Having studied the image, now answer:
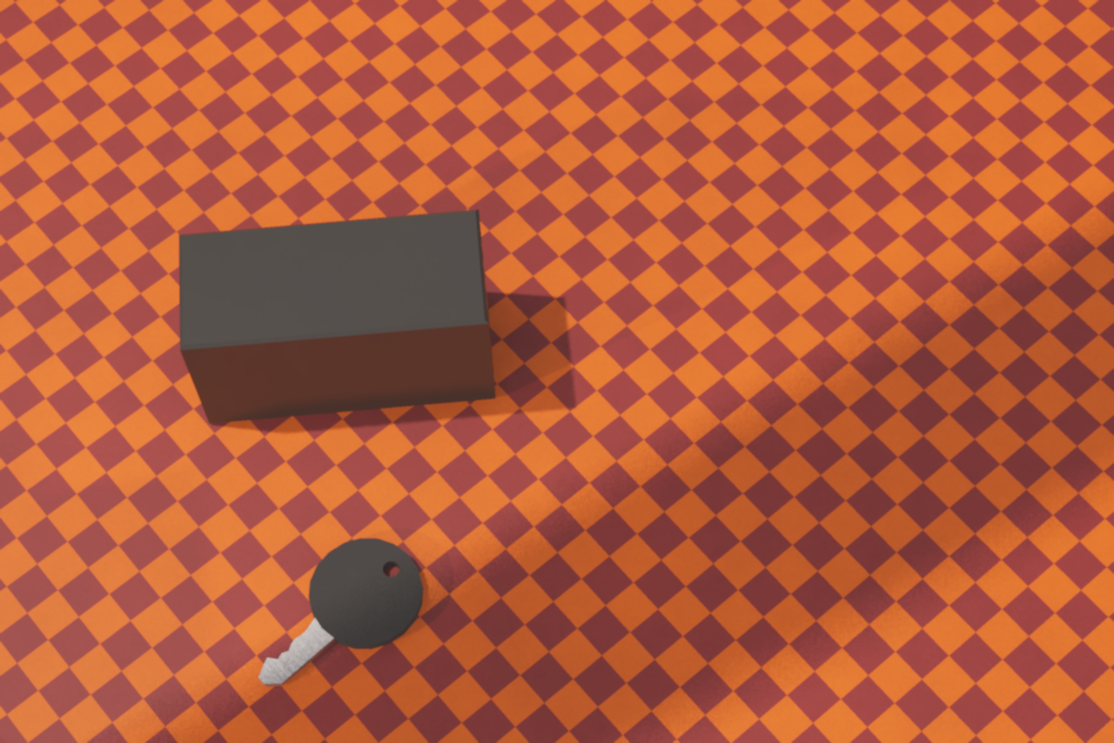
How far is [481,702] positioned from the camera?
1.609 ft

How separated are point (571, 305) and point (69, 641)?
0.490ft

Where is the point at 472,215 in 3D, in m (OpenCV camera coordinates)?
(-0.020, -0.037, 0.498)

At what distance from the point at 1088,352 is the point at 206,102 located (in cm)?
24.1

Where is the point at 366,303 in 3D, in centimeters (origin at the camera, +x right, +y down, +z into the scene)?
(-4.4, -1.6, 48.9)

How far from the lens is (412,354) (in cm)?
49.7

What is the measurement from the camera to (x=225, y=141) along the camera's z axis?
1.834 feet

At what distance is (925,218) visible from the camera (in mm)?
545

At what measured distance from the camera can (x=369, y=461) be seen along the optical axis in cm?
51.8

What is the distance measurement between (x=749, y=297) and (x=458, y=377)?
3.16 inches

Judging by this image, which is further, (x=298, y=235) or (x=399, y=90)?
(x=399, y=90)

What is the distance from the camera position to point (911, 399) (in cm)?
52.3

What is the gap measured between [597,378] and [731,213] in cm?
5.9

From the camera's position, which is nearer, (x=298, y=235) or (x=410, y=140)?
(x=298, y=235)

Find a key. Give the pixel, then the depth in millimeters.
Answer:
[353,605], 498 millimeters

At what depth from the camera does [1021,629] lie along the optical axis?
49.6 centimetres

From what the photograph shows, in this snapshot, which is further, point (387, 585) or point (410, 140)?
point (410, 140)

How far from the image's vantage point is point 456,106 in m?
0.563
